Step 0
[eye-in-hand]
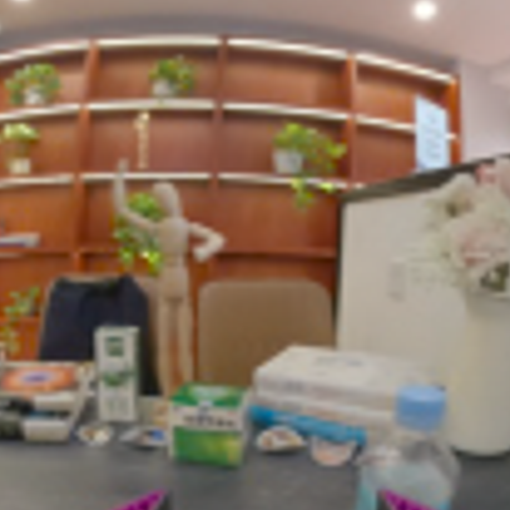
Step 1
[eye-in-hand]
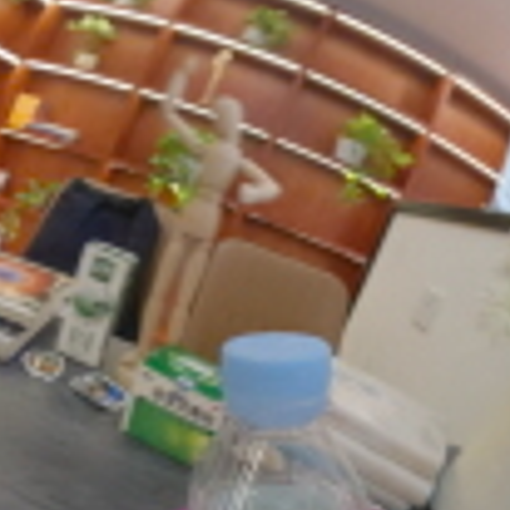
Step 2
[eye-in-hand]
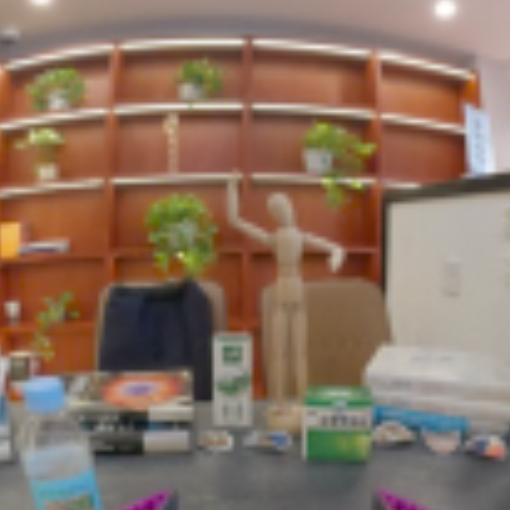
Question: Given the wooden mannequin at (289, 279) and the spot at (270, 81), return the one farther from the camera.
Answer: The spot at (270, 81)

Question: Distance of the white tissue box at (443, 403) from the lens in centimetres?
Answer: 53 cm

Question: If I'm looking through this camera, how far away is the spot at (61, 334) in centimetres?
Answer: 243 cm

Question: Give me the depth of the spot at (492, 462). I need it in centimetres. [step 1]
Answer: 36 cm

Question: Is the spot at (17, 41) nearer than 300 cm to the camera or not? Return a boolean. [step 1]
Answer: True

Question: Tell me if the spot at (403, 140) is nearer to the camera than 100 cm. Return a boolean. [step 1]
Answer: False

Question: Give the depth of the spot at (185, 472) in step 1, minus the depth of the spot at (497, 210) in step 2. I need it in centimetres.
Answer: -53 cm

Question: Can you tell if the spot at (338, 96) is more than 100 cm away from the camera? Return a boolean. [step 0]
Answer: True

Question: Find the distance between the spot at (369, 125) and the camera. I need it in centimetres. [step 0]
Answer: 258 cm

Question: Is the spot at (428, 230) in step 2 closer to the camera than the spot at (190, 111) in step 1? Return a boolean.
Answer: True

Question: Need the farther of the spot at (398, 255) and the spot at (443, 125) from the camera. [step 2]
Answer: The spot at (443, 125)

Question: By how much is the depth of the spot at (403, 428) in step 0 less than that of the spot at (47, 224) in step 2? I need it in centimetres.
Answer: 225 cm

